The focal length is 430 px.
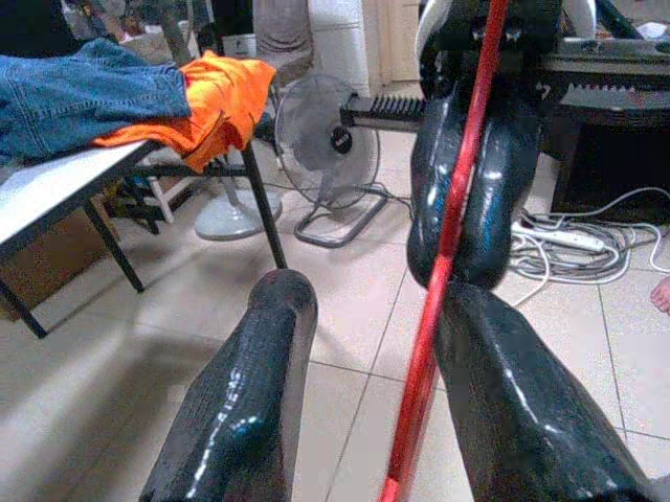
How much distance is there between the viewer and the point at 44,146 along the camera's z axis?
606 millimetres

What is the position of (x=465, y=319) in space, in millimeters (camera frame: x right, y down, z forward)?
(24, 13, 79)

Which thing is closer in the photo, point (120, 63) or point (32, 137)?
point (32, 137)

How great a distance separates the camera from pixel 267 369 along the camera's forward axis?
0.06 metres

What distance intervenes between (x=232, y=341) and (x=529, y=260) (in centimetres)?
142.1

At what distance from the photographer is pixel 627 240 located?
1.36 metres

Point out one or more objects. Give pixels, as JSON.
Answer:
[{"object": "floor fan", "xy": [319, 141]}]

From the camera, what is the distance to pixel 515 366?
6.4 centimetres

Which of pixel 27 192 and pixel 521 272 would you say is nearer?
pixel 27 192

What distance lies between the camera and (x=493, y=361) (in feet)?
0.22

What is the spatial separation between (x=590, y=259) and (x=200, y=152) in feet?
3.94

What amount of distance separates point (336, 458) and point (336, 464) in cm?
1.4

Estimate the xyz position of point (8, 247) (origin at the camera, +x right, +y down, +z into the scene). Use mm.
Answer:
(-361, -4, 462)

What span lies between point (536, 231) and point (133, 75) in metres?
1.27

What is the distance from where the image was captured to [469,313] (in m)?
0.08

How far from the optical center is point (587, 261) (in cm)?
131.2

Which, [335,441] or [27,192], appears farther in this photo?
[335,441]

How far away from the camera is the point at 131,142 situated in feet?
2.11
